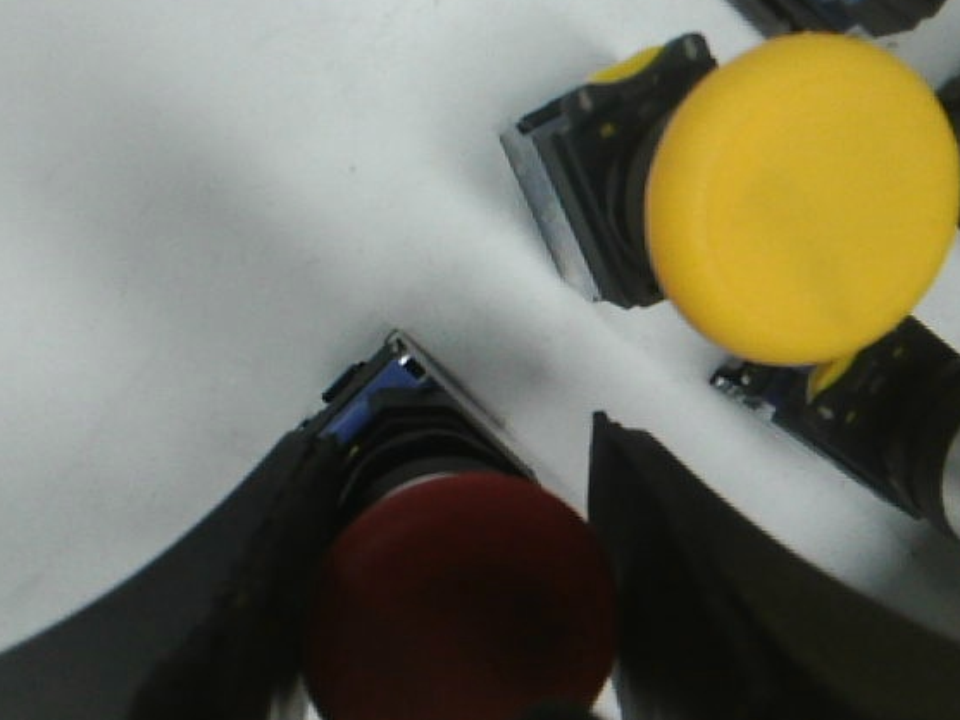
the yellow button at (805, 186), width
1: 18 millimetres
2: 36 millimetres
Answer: 2
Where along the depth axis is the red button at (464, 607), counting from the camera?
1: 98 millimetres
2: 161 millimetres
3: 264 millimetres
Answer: 1
